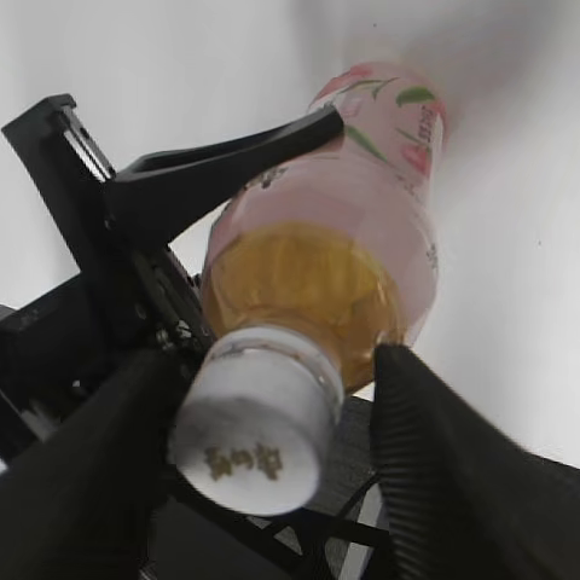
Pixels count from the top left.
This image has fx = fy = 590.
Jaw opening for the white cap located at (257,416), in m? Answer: 0.03 m
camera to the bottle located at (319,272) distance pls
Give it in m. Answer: Looks like 0.13 m.
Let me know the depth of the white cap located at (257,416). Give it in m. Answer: Somewhere near 0.10 m.
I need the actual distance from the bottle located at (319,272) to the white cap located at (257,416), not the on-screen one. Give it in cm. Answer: The distance is about 4 cm.
